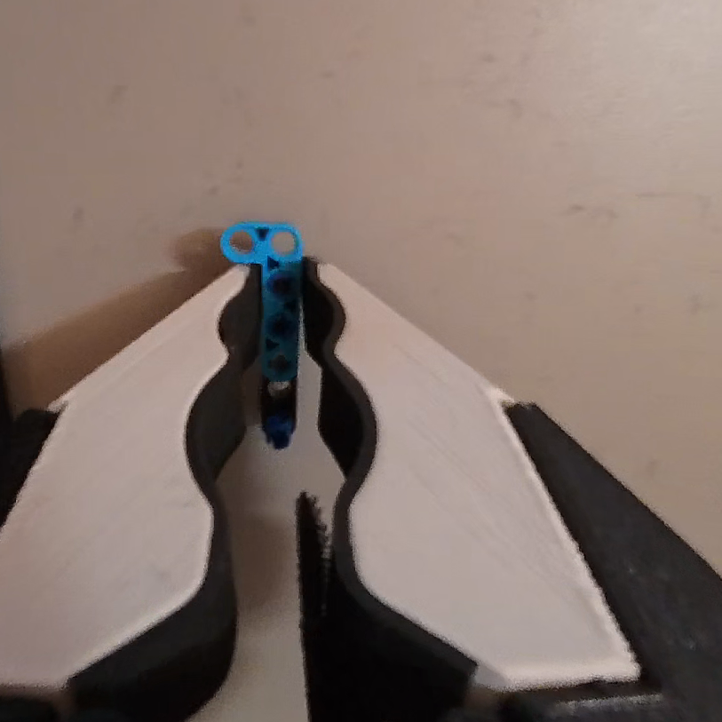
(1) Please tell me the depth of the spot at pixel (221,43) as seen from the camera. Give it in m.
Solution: That's 0.145m.
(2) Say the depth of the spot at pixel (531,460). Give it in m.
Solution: Around 0.090m.
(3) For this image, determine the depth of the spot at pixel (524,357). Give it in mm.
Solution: Estimated at 174mm.
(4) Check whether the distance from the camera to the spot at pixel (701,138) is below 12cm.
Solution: no
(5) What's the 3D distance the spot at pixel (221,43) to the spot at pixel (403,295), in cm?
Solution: Straight line: 6.7cm.
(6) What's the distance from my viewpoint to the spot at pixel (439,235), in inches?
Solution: Close to 6.4in.
